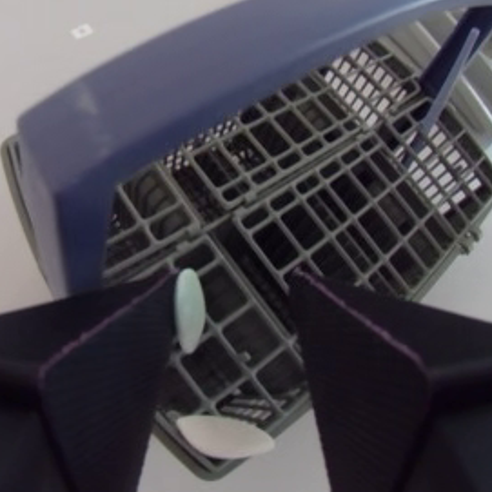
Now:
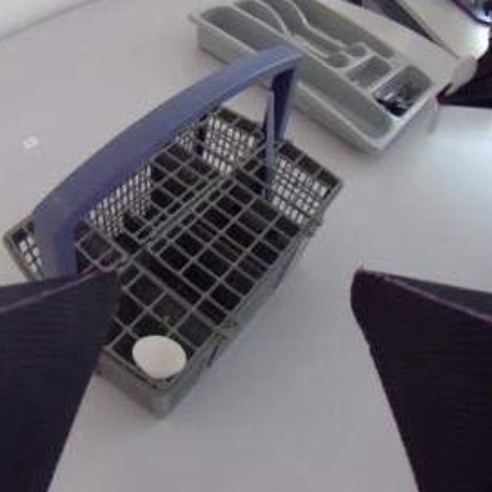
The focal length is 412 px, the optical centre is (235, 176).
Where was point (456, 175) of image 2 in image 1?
out of view
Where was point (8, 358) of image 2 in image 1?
on the gripper
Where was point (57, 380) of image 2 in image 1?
on the gripper
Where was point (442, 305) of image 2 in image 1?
on the gripper
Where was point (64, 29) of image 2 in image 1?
out of view
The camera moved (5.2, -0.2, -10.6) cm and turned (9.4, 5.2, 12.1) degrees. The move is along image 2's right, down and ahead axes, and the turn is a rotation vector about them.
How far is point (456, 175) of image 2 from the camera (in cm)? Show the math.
In image 1: out of view, so can't triangulate
Depth ~ 54.9 cm
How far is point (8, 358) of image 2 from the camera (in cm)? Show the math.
In image 1: it moves with the camera, so can't triangulate
Depth ~ 5.5 cm
